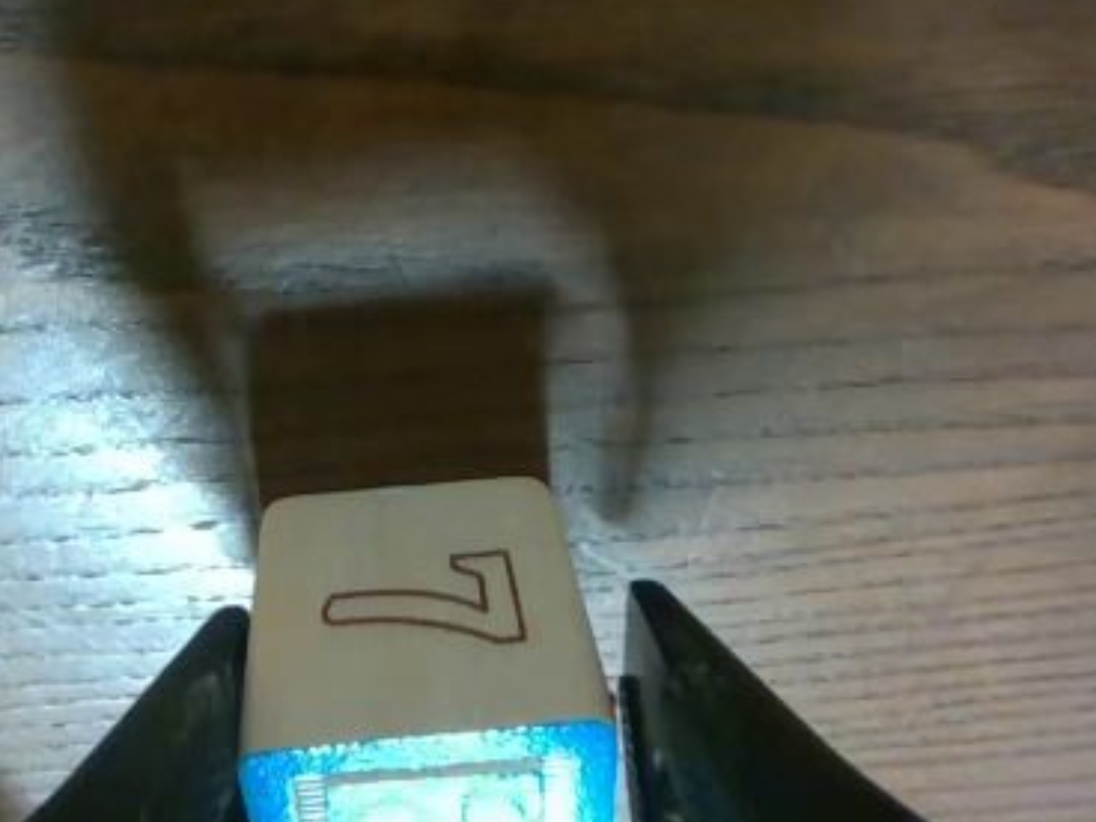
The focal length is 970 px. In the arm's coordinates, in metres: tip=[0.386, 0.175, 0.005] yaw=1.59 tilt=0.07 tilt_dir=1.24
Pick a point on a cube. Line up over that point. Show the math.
Cube: at (430, 731)
Spot straight below the gripper: (414, 680)
Gap right in the picture ≈ 0.000 m
Gap up in the picture ≈ 0.011 m (measured parallel to the ground, though from here the point appears below the landing spot)
Picture right, in the arm's axes = (cos(yaw), sin(yaw)) = (cos(1.59), sin(1.59)) = (-0.019, 1.000)
Picture up, in the arm's axes = (-sin(yaw), cos(yaw)) = (-1.000, -0.019)
Move = gap right · picture right + gap up · picture up = 0.000 · (-0.019, 1.000) + 0.011 · (-1.000, -0.019) = (-0.011, 0.000) m
Target = tip + move = (0.386, 0.175) + (-0.011, 0.000) = (0.375, 0.175) m
Length of the move = √((-0.011)² + 0.000²) = 0.011 m
Lined up to begin with (within 0.02 m)? 0.011 < 0.02, so yes
